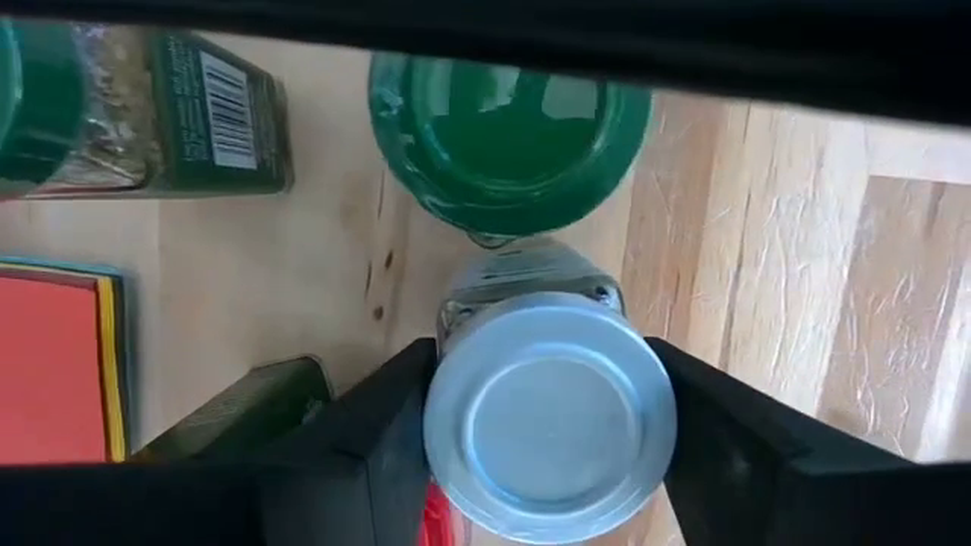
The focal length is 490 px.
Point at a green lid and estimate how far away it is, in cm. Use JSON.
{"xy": [509, 144], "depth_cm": 7.5}
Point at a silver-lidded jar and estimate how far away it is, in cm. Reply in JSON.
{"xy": [549, 417], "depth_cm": 8.1}
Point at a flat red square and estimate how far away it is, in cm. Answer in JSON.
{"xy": [55, 357], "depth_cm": 18.2}
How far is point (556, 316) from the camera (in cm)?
8.0
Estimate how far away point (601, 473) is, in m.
0.08
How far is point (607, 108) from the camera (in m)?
0.07
